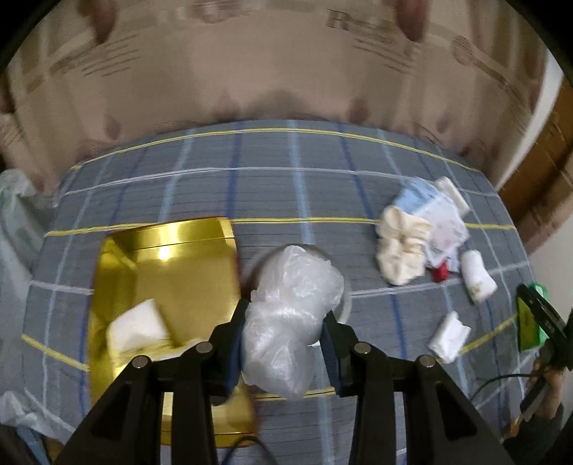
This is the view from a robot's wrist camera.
[request] Give me the direct distance from point (311, 130) to point (98, 238). [mm] Format: JSON
[reply] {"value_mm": 440}
[request] Give me the direct distance from point (102, 293) to point (120, 104). [mm] Format: JSON
[reply] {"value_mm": 395}
[request] Give me the direct distance from point (140, 201) to point (292, 426). [mm] Format: JSON
[reply] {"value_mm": 377}
[request] distance camera point (140, 201)
[mm] Format: JSON
[reply] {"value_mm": 299}
[request] Next: point (292, 426) or point (311, 130), which is closer to the camera? Format: JSON
[reply] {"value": "point (292, 426)"}
